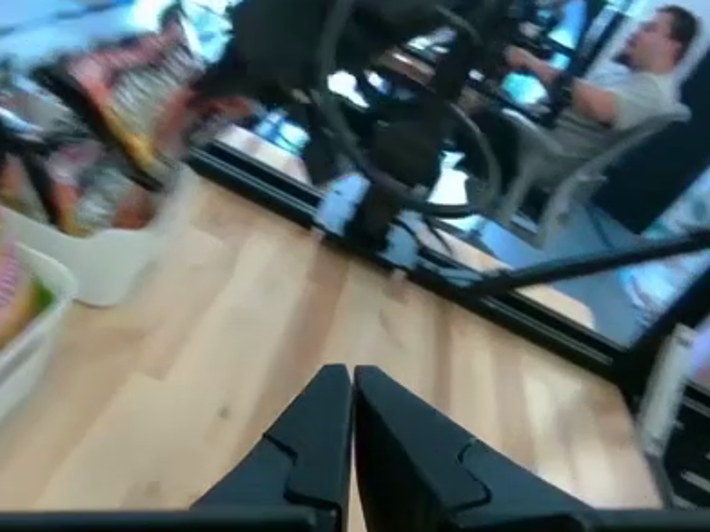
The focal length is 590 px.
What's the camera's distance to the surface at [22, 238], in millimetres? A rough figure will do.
401 mm
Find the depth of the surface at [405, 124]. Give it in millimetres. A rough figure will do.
628 mm
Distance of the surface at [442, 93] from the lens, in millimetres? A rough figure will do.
611 mm
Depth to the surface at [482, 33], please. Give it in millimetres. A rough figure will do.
582 mm
